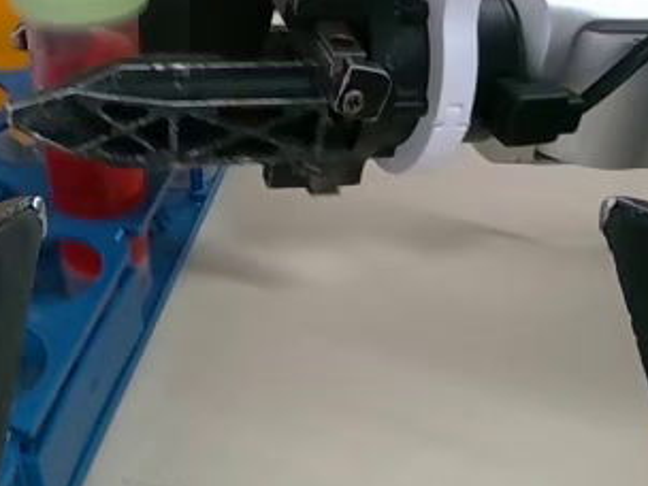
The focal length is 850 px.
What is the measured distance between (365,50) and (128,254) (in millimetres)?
84

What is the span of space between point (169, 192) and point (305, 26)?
0.256ft

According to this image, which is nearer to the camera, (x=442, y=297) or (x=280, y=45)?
(x=280, y=45)

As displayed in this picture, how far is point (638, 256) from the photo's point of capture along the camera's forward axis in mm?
99

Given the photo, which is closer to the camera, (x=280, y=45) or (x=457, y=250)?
(x=280, y=45)

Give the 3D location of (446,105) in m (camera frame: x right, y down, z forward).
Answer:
(0.031, -0.035, 0.215)

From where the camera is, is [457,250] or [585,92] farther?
[457,250]

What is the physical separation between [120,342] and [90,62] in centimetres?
7.9

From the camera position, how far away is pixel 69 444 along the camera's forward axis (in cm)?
20.8

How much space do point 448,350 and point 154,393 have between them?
9.2 centimetres

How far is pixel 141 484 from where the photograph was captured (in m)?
0.23

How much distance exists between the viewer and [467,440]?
246 millimetres

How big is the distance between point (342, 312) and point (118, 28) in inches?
4.95

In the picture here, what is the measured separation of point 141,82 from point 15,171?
7.0cm

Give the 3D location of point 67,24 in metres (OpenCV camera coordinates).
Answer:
(-0.060, -0.051, 0.190)

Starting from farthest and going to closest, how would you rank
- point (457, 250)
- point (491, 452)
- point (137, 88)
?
point (457, 250)
point (491, 452)
point (137, 88)

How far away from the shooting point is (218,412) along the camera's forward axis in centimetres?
24.8

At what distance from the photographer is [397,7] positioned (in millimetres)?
210

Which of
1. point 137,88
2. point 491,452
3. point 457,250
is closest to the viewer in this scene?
point 137,88

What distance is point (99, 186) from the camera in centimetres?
22.2

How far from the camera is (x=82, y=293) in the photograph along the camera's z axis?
0.22 m

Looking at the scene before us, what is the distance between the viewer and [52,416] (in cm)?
19.6

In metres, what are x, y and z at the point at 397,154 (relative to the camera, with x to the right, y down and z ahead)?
(0.020, -0.024, 0.230)
